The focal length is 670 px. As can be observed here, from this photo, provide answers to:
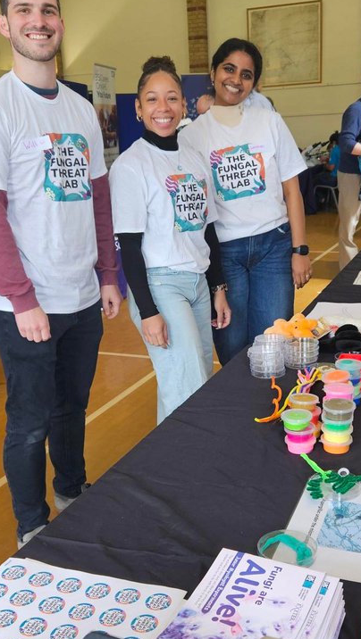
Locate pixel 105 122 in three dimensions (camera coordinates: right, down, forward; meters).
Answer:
(-0.70, -1.84, 6.38)

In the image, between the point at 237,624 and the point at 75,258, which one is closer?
the point at 237,624

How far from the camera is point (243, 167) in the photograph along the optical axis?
2180mm

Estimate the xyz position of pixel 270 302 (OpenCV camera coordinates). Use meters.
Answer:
(0.32, -0.06, 2.35)

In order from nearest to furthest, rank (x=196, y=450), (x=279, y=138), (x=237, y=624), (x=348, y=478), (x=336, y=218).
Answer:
1. (x=237, y=624)
2. (x=348, y=478)
3. (x=196, y=450)
4. (x=279, y=138)
5. (x=336, y=218)

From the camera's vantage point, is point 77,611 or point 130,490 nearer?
point 77,611

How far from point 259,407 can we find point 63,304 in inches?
23.3

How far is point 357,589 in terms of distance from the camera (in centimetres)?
85

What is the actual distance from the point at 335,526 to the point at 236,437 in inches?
13.7

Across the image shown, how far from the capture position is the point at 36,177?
162cm

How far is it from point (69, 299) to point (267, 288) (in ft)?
2.77

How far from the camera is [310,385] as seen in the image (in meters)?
1.46

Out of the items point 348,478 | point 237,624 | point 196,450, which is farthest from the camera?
point 196,450

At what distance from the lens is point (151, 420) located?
2.88 metres

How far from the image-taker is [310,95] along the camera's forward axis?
10287 mm

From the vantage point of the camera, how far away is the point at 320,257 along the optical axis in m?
6.14

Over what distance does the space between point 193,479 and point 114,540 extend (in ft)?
0.69

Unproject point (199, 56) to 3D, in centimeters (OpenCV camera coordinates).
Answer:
(30, -406, 1055)

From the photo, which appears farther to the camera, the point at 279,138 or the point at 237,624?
the point at 279,138

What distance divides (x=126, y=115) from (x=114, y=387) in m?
5.04

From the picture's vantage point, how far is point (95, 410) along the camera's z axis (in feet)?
9.90

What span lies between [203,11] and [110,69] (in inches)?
191

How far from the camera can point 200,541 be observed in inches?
38.5
